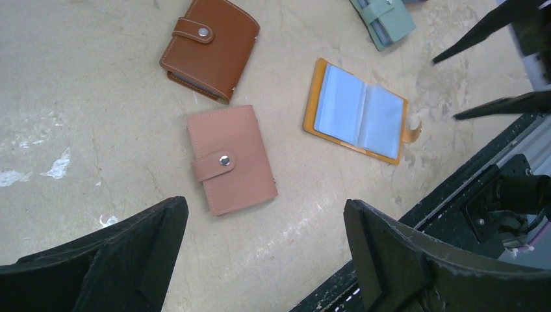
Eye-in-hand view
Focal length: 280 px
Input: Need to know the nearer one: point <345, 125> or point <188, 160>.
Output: point <188, 160>
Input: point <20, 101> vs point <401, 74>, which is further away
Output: point <401, 74>
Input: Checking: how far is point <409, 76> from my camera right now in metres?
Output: 0.438
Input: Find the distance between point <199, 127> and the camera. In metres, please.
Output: 0.282
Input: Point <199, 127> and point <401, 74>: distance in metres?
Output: 0.325
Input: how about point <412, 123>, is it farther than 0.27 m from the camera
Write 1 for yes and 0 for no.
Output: 1
